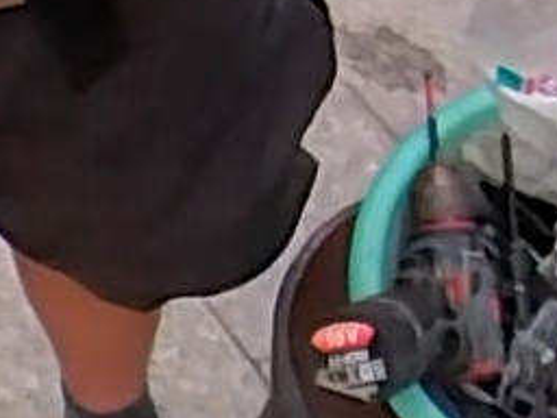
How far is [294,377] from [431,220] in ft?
0.531

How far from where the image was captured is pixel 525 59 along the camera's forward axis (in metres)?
0.854

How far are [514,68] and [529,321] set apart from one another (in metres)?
0.159

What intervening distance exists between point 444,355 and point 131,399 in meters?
0.499

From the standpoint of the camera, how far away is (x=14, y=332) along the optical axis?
145.3 centimetres

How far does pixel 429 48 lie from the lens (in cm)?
168.9

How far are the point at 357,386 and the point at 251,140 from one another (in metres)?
0.191

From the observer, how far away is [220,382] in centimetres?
143.6

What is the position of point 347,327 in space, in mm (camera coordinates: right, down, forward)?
(36, 63, 727)

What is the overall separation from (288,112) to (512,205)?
160 millimetres

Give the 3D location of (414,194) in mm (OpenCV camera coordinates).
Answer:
(89, -9, 897)

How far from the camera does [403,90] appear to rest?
1647 millimetres

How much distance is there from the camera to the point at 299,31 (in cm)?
84.9

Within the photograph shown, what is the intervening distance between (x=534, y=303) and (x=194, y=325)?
652mm

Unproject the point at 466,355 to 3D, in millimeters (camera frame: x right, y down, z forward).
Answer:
(116, 90, 848)

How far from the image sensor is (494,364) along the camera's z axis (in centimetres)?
86.0

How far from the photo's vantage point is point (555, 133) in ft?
2.874

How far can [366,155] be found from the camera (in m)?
1.607
